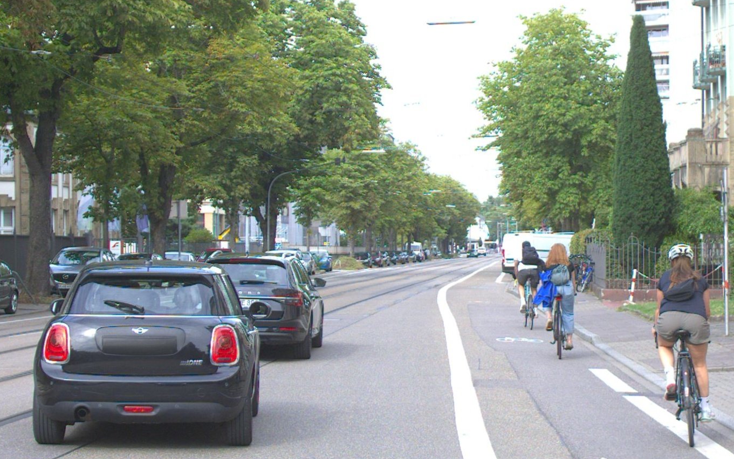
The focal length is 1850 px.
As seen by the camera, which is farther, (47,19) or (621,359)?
(47,19)

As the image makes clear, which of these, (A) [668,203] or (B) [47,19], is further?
(A) [668,203]

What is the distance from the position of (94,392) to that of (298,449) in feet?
5.95

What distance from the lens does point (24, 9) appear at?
52438 mm

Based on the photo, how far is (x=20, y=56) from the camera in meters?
48.1

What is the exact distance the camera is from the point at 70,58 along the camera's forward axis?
50.0 m

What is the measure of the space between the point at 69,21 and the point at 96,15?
1692mm

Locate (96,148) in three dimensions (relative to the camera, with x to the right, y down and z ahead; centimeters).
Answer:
(-897, -266, 6153)

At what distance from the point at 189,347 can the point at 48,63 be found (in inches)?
1463

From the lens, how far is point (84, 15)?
46.9 m

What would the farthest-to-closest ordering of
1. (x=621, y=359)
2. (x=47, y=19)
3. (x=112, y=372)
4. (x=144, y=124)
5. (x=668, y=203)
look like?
(x=144, y=124), (x=668, y=203), (x=47, y=19), (x=621, y=359), (x=112, y=372)

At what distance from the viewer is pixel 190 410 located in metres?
13.5

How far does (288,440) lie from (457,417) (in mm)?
2901

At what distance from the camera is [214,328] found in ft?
44.6

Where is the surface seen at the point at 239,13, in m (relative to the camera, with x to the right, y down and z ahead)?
(-3.73, -6.25, 53.95)

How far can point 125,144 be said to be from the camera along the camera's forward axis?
221 ft

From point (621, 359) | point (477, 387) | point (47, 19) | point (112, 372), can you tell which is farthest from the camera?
point (47, 19)

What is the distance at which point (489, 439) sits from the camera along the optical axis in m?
15.3

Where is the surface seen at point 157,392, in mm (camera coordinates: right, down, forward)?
(-1532, 1183, 13538)

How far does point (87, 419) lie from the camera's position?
14.1m

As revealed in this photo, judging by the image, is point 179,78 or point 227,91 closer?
point 179,78

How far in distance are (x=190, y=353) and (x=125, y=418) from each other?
76cm

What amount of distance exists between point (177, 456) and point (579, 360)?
13605mm
